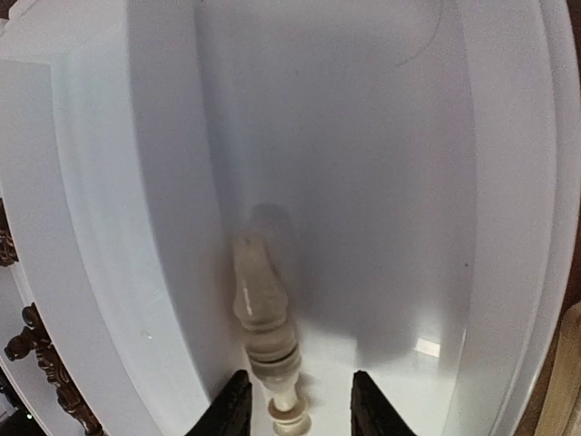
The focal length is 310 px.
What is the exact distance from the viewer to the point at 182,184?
7.4 cm

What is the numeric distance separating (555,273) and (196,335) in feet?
0.319

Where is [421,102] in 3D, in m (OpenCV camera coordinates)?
(0.032, -0.033, 0.072)

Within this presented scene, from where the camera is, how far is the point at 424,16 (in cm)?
6.4

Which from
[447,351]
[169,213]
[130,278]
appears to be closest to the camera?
[169,213]

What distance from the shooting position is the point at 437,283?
8.4 centimetres

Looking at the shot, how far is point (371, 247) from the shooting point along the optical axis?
8.6 cm

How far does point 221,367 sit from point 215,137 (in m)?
0.069

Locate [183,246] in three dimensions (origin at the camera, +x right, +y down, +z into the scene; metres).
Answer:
(-0.029, 0.005, 0.074)

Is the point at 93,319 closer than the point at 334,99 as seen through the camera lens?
No

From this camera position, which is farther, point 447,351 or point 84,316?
point 84,316

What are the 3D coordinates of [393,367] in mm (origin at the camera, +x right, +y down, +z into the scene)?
(33, 49, 96)

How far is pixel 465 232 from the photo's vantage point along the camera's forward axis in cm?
7.8

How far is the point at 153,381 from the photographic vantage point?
130 mm

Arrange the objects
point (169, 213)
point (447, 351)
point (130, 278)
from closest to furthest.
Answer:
point (169, 213)
point (447, 351)
point (130, 278)

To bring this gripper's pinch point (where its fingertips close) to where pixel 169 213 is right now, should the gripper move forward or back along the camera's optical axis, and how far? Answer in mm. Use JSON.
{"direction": "back", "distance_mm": 24}

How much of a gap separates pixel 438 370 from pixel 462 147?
75 mm

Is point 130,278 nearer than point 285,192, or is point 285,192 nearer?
point 285,192

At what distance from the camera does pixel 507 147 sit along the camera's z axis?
6.6cm

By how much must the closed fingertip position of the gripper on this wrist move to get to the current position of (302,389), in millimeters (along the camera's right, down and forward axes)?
(0, 10, 14)

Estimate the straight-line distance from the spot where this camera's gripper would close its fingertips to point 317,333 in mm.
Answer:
19

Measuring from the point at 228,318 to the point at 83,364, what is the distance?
0.282 feet

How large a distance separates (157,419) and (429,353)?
15.4 centimetres

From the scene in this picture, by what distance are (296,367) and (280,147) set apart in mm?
69

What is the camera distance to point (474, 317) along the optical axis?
0.082m

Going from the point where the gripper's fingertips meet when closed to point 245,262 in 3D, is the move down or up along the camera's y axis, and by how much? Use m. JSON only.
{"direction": "up", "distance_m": 0.042}

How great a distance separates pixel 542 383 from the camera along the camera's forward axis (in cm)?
8.9
